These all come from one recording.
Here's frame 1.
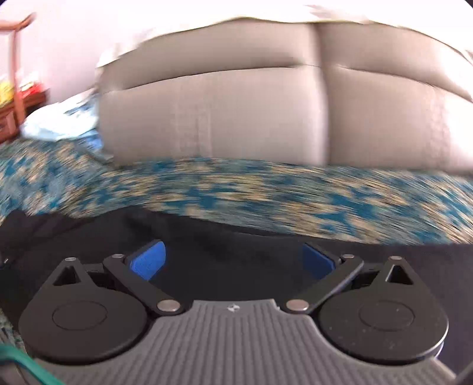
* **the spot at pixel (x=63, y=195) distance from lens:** 44 centimetres.
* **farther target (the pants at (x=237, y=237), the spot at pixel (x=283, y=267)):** The pants at (x=237, y=237).
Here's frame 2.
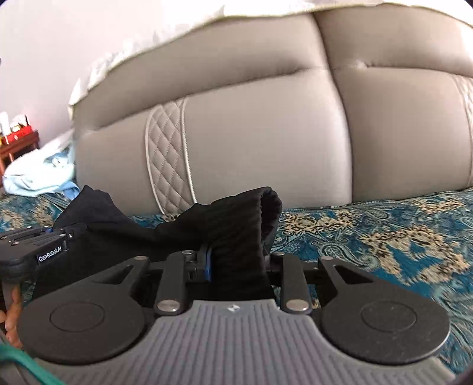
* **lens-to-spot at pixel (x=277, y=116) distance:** 36 centimetres.
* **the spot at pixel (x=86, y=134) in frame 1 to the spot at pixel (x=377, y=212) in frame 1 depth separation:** 29 centimetres.
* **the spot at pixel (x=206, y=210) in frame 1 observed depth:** 32 centimetres.
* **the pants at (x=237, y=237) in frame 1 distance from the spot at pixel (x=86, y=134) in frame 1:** 62 centimetres.
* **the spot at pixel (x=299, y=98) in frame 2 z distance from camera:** 35 centimetres.
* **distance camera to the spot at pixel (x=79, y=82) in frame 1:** 86 centimetres.
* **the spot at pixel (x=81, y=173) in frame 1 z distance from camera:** 50 centimetres.
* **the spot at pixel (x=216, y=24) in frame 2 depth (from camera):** 36 centimetres.
